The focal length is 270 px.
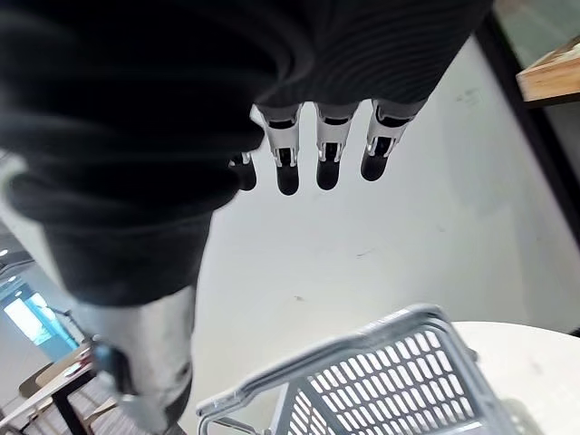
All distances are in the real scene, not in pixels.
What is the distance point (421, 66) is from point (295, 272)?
67.3 cm

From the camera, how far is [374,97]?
0.084 m

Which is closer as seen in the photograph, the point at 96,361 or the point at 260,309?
the point at 96,361

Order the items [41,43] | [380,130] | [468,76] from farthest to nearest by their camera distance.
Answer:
[468,76] → [380,130] → [41,43]

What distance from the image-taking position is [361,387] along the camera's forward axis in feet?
1.382

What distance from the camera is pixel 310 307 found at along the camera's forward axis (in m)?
0.741

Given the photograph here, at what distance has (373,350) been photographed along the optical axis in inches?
13.55

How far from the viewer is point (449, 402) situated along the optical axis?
15.84 inches

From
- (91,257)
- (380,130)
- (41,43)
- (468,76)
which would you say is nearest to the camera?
(41,43)

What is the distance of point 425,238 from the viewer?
2.239 feet

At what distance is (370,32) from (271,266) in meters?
0.688

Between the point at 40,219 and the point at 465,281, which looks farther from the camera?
the point at 465,281

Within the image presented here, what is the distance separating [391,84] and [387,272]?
686 millimetres

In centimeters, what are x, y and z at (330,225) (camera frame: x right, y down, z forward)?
(12.0, -0.8, 69.3)

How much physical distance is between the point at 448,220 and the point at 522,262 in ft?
0.734

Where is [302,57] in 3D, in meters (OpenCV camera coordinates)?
(0.004, -0.038, 0.062)

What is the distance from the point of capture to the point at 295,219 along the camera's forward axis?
698 mm

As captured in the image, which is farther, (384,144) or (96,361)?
(384,144)

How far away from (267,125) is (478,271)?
0.759 metres

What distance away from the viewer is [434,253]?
2.257 feet

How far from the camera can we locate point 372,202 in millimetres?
674

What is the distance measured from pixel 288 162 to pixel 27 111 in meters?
0.141

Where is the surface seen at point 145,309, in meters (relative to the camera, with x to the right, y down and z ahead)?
(-0.036, 0.021, 0.072)
